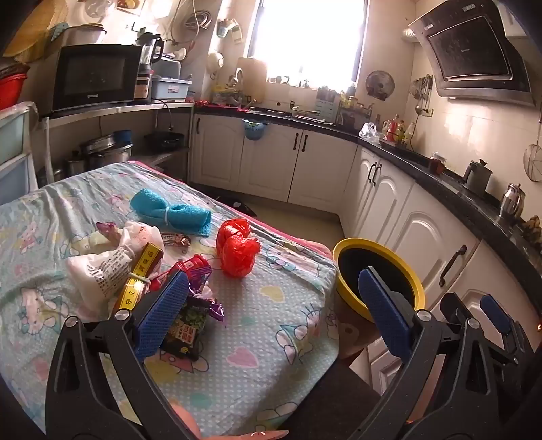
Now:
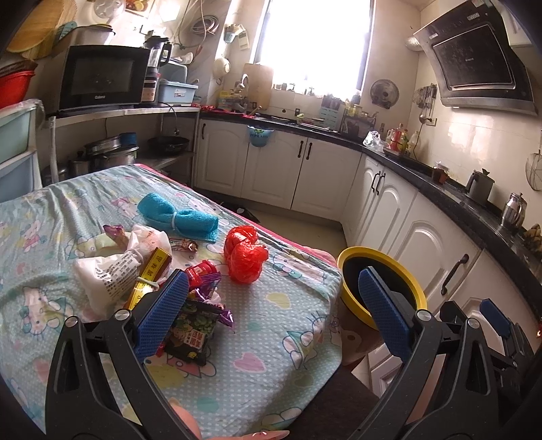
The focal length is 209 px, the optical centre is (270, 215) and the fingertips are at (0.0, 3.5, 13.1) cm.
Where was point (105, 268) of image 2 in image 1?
[97, 265]
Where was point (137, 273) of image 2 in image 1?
[129, 269]
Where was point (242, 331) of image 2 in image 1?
[234, 326]
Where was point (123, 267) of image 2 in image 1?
[114, 264]
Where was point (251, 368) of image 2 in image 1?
[245, 363]
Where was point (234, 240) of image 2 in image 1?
[226, 233]
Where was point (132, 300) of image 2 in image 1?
[123, 296]
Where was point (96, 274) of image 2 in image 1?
[88, 271]
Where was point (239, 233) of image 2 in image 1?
[231, 226]
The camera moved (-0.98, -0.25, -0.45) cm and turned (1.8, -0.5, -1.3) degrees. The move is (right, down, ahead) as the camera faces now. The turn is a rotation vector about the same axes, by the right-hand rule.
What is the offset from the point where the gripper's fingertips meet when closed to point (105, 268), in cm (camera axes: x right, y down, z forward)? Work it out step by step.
In image 1: (97, 265)
Lens distortion: too large to triangulate
Estimated depth ≈ 17.5 cm
Right of the camera ≈ -18.7 cm
Down from the camera ≈ 6.0 cm
Offset = (right, down, depth) - fingertips = (-18.7, 6.0, 17.5) - (0.0, 3.5, 13.1) = (-18.7, 2.5, 4.4) cm
Between the fingers? no
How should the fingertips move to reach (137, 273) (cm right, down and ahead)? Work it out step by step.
In image 1: (129, 269)
Lens distortion: too large to triangulate
Estimated depth ≈ 20.8 cm
Right of the camera ≈ -16.1 cm
Down from the camera ≈ 7.0 cm
Offset = (right, down, depth) - fingertips = (-16.1, 7.0, 20.8) - (0.0, 3.5, 13.1) = (-16.1, 3.5, 7.7) cm
Between the fingers? no
